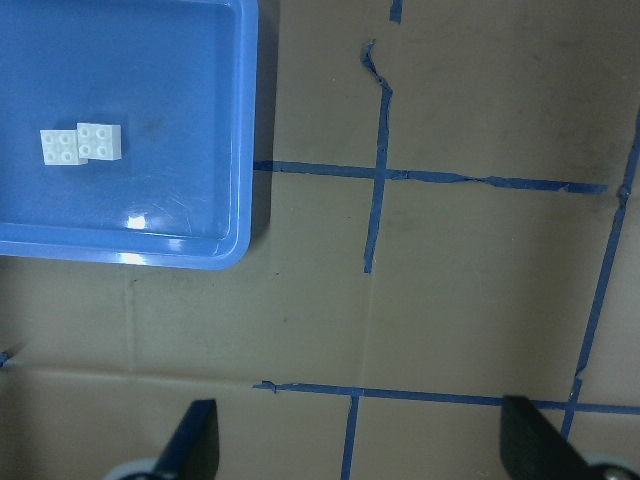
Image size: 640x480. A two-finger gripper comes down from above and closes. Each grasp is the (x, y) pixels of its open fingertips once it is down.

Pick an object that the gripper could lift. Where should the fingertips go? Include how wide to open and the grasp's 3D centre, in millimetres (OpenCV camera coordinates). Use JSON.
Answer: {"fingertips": [[82, 111], [90, 174]], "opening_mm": 59, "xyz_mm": [-224, -91, 440]}

